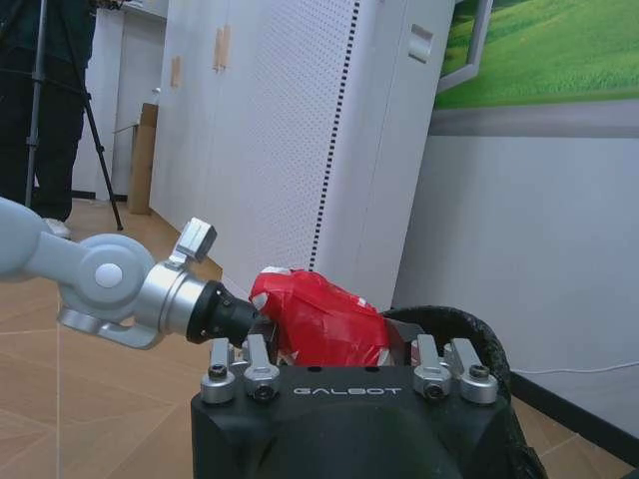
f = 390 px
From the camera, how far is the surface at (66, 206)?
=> 2028 mm
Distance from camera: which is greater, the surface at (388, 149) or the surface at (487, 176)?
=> The surface at (487, 176)
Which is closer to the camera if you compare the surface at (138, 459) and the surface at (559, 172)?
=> The surface at (138, 459)
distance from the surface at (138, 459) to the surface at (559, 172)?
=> 1104 mm
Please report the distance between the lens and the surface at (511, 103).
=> 1085 mm
